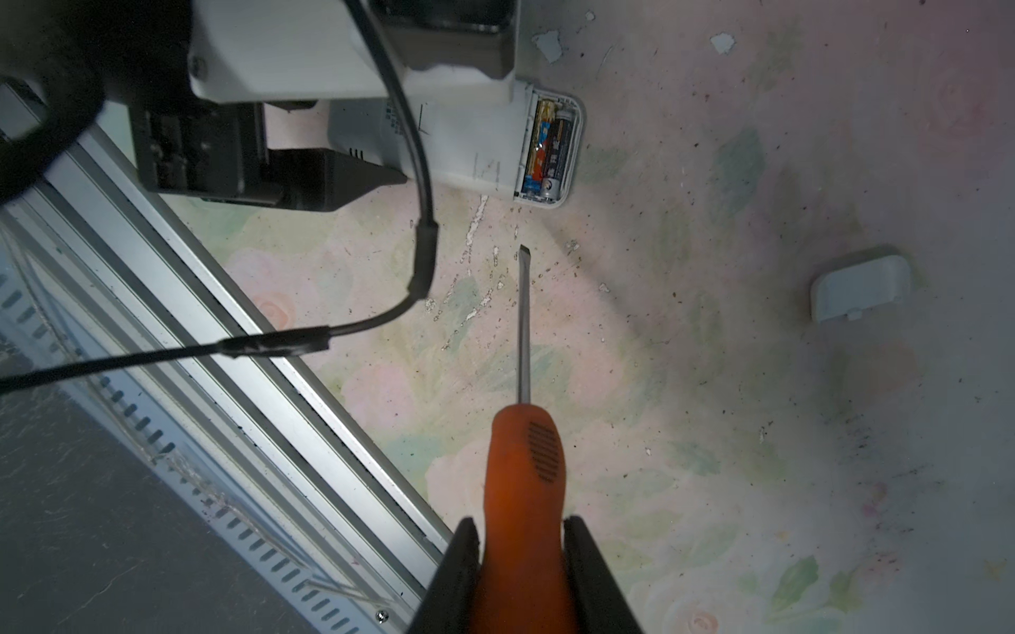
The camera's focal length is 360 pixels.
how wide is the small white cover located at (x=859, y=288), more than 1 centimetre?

yes

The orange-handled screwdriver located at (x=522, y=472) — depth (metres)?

Roughly 0.088 metres from the viewpoint.

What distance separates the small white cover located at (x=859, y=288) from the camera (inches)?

About 8.8 inches from the camera.

